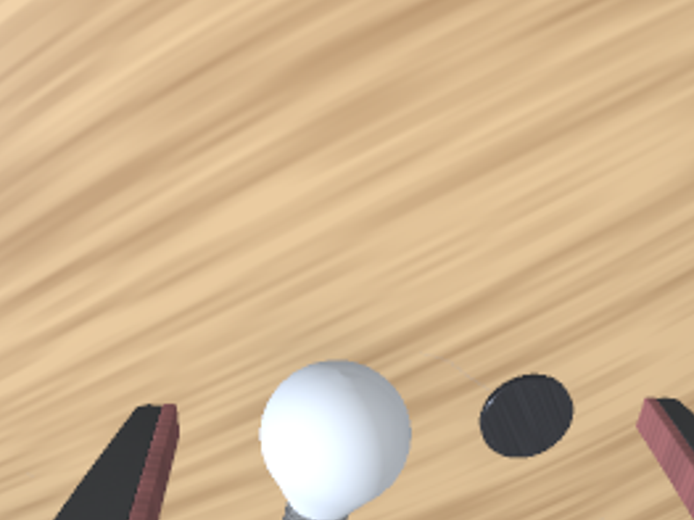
the point at (51,138) camera range ... 11cm
real distance the bulb at (331,450) to the coin at (526,415) ... 5cm
distance from the point at (460,167) to the point at (51,138) ... 7cm
estimated depth of the bulb at (331,450) ... 10cm
lens-to-point at (32,209) distance ... 11cm
distance camera to the coin at (526,415) ... 13cm
direct distance the point at (32,209)–the point at (149,91) ... 3cm
